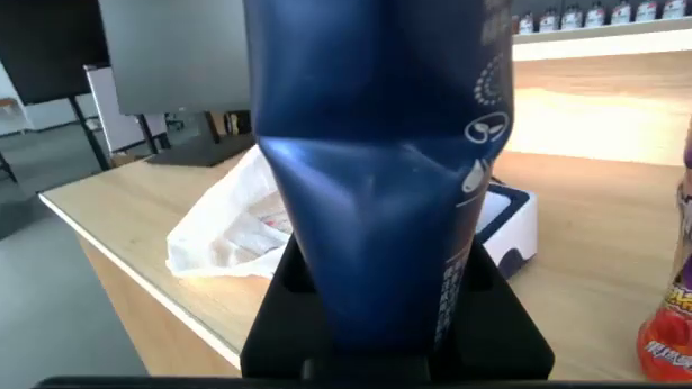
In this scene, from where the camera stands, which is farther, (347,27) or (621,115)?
(621,115)

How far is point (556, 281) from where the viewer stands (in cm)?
32.1

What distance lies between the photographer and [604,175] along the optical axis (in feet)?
1.550

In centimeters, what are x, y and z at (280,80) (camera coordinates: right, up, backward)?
(-0.8, 1.5, -4.7)

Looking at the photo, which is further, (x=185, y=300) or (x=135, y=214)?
(x=135, y=214)

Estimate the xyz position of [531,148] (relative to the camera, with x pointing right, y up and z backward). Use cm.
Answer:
(29.1, 7.1, -57.2)

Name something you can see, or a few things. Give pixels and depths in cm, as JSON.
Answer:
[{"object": "scanner", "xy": [510, 222], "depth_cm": 30.4}, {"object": "pink-labelled bottle", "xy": [682, 296], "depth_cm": 19.1}, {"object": "tube", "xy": [383, 161], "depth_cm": 4.8}, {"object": "bag", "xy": [233, 235], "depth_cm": 46.2}]

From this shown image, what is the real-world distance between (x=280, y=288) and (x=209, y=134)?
904 millimetres

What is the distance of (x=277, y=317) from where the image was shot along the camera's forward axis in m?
0.075

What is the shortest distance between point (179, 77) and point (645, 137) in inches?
34.46

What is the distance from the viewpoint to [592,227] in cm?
38.0

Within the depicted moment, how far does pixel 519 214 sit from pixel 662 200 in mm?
220

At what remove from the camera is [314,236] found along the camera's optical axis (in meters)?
0.057

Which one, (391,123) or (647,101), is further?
(647,101)

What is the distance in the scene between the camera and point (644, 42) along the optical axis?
35.6 centimetres

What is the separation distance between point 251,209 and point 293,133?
0.482m

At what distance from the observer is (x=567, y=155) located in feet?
1.775

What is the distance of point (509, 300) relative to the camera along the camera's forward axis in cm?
7.8
